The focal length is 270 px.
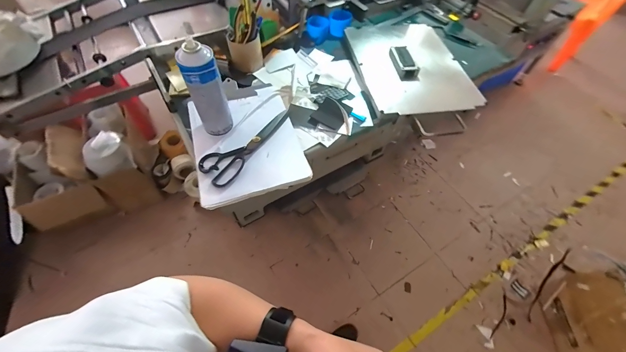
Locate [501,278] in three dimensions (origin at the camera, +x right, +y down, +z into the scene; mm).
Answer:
(962, 521, 1376)

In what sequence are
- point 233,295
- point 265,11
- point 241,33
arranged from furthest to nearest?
point 265,11 > point 241,33 > point 233,295

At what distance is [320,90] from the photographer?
0.699 m

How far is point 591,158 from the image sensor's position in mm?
1893

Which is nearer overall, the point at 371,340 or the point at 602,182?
the point at 371,340

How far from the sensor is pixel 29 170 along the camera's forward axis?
1.355 metres

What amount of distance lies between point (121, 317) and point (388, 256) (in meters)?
1.355

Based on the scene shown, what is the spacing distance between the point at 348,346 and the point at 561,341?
1.473 metres

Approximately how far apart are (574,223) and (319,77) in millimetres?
1792

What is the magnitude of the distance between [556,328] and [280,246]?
4.365ft

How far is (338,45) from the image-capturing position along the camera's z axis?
83.6 cm

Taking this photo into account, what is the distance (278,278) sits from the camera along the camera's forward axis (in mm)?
1375

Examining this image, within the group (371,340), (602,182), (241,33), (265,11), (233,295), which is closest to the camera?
(233,295)

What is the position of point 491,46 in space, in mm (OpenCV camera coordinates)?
(577, -417, 870)

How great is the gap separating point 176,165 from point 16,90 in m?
0.819

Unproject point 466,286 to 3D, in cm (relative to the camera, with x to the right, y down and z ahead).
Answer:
(76.7, 55.2, 134.8)

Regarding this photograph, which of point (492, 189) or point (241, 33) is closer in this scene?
point (241, 33)

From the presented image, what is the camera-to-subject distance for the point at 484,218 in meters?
1.540

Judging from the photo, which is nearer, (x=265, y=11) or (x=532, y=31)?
(x=265, y=11)

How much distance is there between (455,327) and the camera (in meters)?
1.236

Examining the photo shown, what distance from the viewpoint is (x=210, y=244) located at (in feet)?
4.748

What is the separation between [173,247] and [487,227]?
1754 millimetres

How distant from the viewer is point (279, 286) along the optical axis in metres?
1.360
